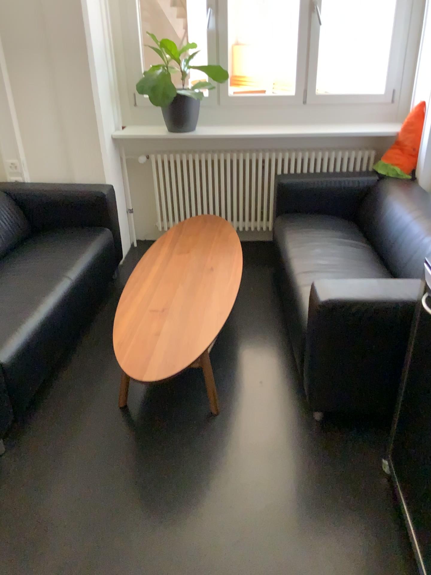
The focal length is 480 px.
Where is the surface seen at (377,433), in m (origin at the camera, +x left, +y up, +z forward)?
(-0.68, -0.64, 2.00)

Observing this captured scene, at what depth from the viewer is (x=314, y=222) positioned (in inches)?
121

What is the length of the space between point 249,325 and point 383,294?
112 centimetres

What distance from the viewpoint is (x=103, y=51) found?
3.11m

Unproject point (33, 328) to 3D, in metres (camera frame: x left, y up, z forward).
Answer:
(0.78, -0.20, 2.05)

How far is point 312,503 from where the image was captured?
67.9 inches

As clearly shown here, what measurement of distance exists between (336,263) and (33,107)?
2169 millimetres

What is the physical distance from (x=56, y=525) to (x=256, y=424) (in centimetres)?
87

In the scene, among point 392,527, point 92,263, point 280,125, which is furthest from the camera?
point 280,125

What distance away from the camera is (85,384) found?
92.0 inches

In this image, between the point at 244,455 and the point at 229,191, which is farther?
the point at 229,191

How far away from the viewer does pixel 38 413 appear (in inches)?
85.1

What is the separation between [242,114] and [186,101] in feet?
1.49

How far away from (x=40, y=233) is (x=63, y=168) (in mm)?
500

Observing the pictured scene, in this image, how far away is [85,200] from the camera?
3029mm

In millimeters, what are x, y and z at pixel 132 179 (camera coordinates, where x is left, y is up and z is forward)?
(615, 760, 3561)

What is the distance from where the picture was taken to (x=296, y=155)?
3439mm

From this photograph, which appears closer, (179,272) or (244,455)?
(244,455)

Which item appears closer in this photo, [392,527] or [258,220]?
[392,527]

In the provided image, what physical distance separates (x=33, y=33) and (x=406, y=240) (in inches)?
97.4

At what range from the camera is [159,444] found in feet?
6.52

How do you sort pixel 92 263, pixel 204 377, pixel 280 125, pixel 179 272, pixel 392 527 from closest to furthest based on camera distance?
pixel 392 527
pixel 204 377
pixel 179 272
pixel 92 263
pixel 280 125

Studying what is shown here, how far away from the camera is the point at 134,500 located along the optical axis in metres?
1.74
